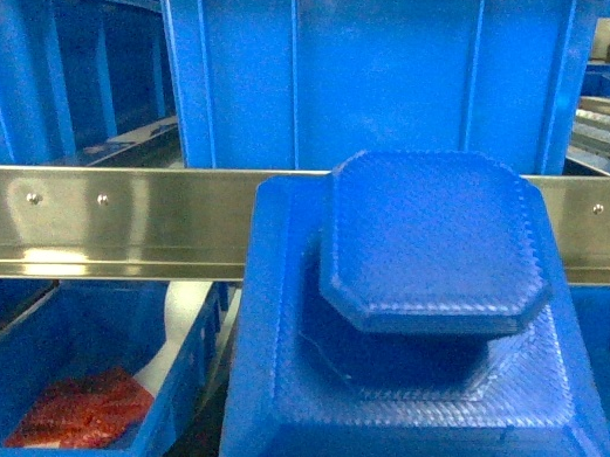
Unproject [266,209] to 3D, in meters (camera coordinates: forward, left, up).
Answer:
(0.073, 0.006, 0.003)

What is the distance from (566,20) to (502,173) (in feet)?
1.13

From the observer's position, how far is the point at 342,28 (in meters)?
0.34

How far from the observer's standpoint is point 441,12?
0.34m

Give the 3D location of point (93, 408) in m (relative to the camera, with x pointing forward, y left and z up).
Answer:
(0.861, 0.377, -0.323)

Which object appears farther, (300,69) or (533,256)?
(300,69)

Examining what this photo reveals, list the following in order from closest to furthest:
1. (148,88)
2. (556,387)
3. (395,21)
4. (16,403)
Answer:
(556,387), (395,21), (148,88), (16,403)

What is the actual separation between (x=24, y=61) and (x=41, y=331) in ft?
2.40

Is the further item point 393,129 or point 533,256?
point 393,129

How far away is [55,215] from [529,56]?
0.37 metres

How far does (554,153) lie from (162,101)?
0.54 m

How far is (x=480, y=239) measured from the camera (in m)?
0.06

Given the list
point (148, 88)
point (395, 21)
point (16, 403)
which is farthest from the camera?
point (16, 403)

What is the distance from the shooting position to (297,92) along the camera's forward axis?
0.36m

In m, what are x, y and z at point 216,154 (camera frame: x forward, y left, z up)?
(0.380, 0.069, 0.058)

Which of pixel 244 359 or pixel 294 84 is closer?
pixel 244 359

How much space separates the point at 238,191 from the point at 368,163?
11.28 inches

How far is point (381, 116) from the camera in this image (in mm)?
364

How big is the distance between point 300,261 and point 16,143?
1.332ft

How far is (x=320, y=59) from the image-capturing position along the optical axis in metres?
0.35

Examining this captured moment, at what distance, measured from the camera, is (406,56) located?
34.7cm

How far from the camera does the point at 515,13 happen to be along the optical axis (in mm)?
334

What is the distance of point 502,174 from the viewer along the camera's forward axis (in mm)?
67
